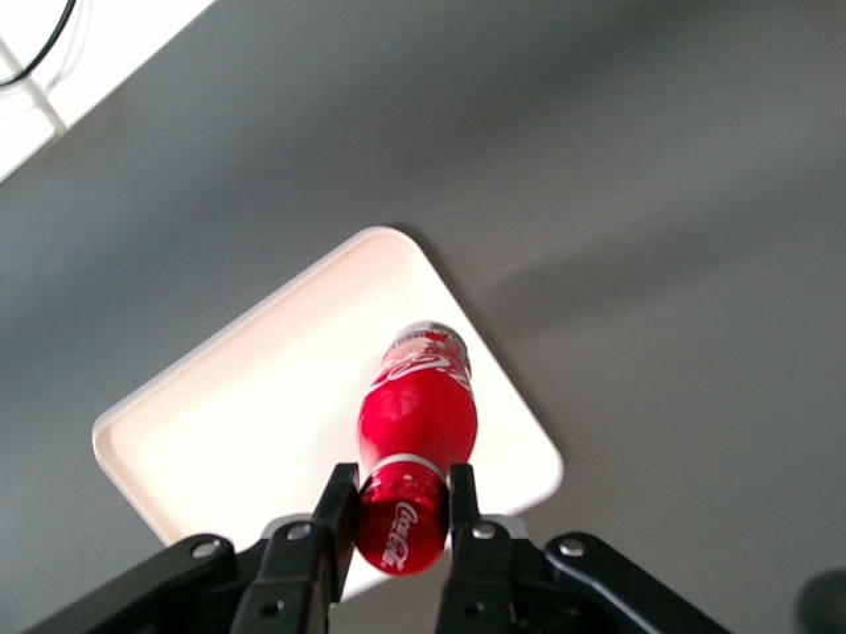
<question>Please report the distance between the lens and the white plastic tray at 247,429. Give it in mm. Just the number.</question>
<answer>442</answer>
